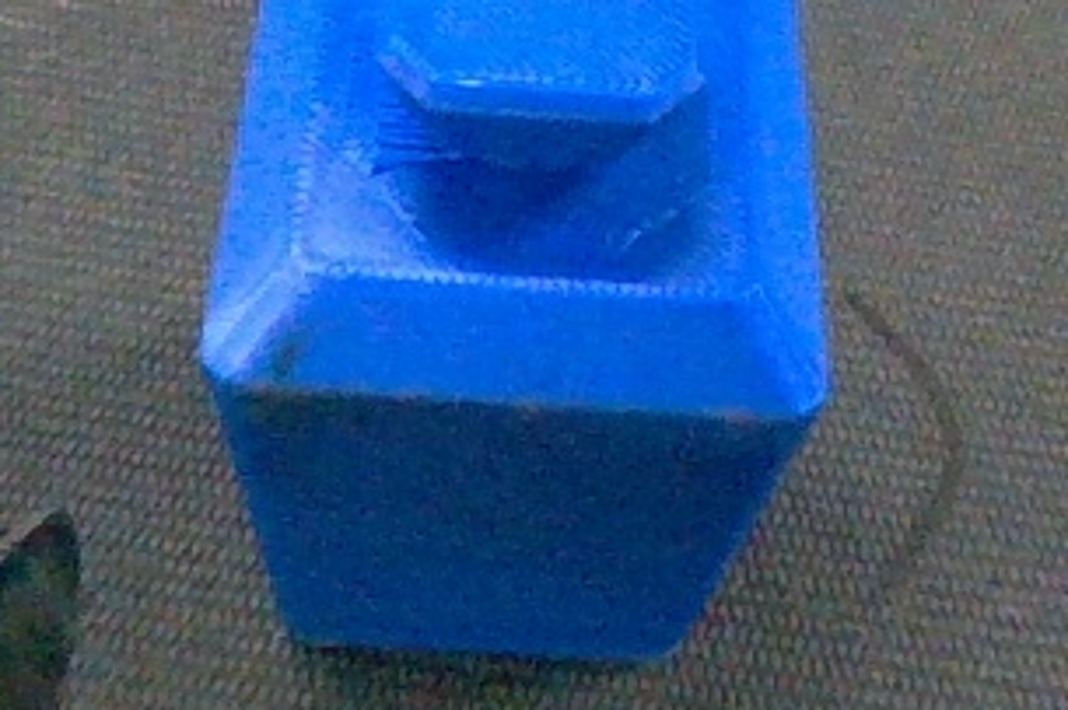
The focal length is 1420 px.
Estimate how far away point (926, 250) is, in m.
0.19
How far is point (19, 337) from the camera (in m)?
0.17
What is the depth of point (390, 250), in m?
0.10
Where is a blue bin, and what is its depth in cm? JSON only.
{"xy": [516, 351], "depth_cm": 10.2}
